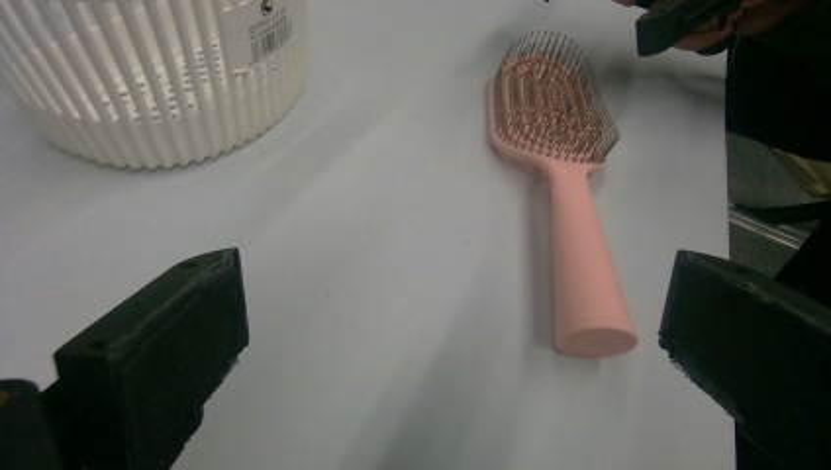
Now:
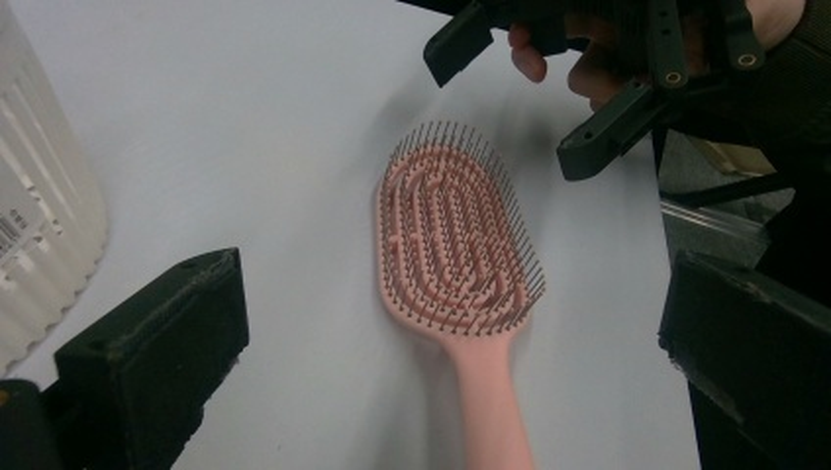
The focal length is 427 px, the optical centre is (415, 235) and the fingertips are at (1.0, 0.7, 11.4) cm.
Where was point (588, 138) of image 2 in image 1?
[661, 12]
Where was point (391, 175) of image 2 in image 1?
[502, 70]
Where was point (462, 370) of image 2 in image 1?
[552, 180]
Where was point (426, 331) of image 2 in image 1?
[527, 156]
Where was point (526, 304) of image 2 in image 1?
[603, 156]
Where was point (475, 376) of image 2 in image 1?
[563, 185]
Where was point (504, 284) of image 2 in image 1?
[586, 146]
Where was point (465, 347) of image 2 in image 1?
[556, 165]
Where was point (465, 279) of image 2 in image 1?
[557, 135]
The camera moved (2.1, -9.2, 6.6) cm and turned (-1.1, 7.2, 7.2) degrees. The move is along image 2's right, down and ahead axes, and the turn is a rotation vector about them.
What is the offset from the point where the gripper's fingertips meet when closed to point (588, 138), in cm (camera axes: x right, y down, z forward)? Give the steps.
In image 1: (661, 12)
Lens distortion: small
With the camera's turn undone = (661, 12) rotated by (1.1, -7.2, -7.2) degrees = (568, -10)
Parallax in y = -10 − 138 = -148 px
Pixels from centre = -10 − 235 = -245 px
Depth = (focal length × move down − pixels from centre × move ahead) ÷ parallax = (427 × (-9.2) − (-245) × 6.6) ÷ (-148) = (-3928.4 − (-1617)) ÷ (-148) = -2311.4 ÷ (-148) = 15.6 cm
Right of the camera = (x − centre x) × depth ÷ focal length = (588 − 415) × 15.6 ÷ 427 = 6.3 cm
Down from the camera = (y − centre y) × depth ÷ focal length = (138 − 235) × 15.6 ÷ 427 = -3.5 cm
From the fingertips = (right, down, depth) − fingertips = (6.3, -3.5, 15.6) − (1.0, 0.7, 11.4) = (5.3, -4.2, 4.2) cm
Between the fingers? no
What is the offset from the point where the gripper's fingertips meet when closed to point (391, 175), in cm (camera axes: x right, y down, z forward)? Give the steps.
In image 1: (502, 70)
Lens distortion: small
With the camera's turn undone = (502, 70) rotated by (1.1, -7.2, -7.2) degrees = (426, 57)
Parallax in y = 57 − 175 = -118 px
Pixels from centre = 57 − 235 = -178 px
Depth = (focal length × move down − pixels from centre × move ahead) ÷ parallax = (427 × (-9.2) − (-178) × 6.6) ÷ (-118) = (-3928.4 − (-1174.8)) ÷ (-118) = -2753.6 ÷ (-118) = 23.3 cm
Right of the camera = (x − centre x) × depth ÷ focal length = (391 − 415) × 23.3 ÷ 427 = -1.3 cm
Down from the camera = (y − centre y) × depth ÷ focal length = (175 − 235) × 23.3 ÷ 427 = -3.3 cm
From the fingertips = (right, down, depth) − fingertips = (-1.3, -3.3, 23.3) − (1.0, 0.7, 11.4) = (-2.3, -4.0, 11.9) cm
Between the fingers? no
